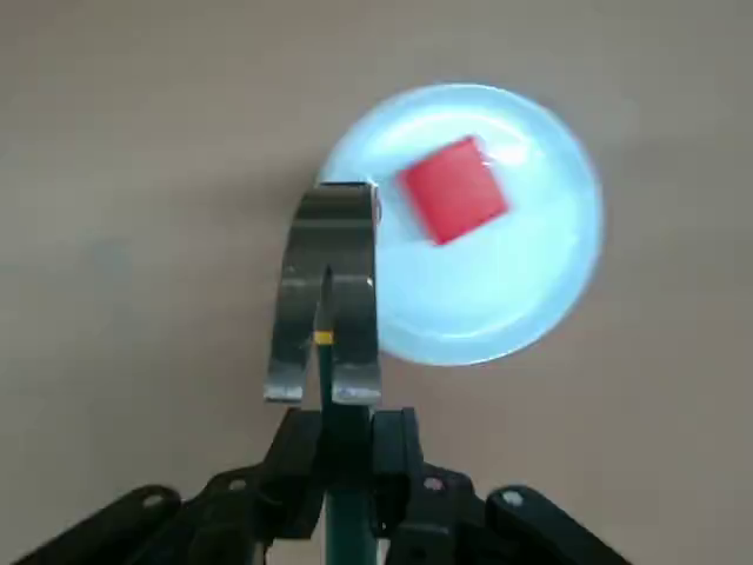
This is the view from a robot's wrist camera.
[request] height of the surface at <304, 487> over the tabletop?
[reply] approx. 23.1 cm
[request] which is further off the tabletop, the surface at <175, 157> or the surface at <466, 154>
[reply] the surface at <466, 154>
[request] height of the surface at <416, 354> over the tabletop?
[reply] approx. 1.6 cm
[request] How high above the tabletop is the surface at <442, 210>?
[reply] approx. 3.2 cm
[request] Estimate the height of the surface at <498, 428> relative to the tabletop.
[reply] approx. 0.0 cm
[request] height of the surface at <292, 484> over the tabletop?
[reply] approx. 23.1 cm
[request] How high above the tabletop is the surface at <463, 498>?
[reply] approx. 23.0 cm
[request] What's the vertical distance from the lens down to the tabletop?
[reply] approx. 31.9 cm
